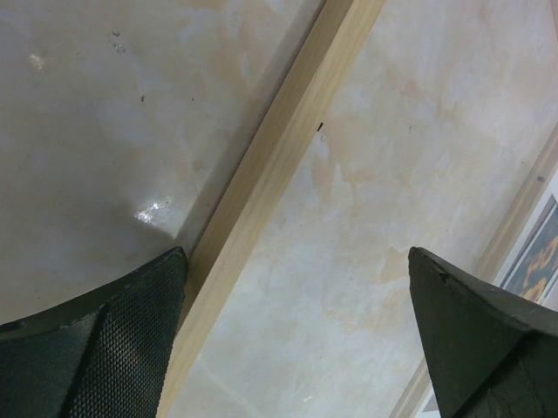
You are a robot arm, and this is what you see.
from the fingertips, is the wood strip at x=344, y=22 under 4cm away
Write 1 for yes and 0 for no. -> 0
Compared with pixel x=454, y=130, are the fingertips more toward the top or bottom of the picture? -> bottom
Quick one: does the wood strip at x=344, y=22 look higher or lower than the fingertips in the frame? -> higher
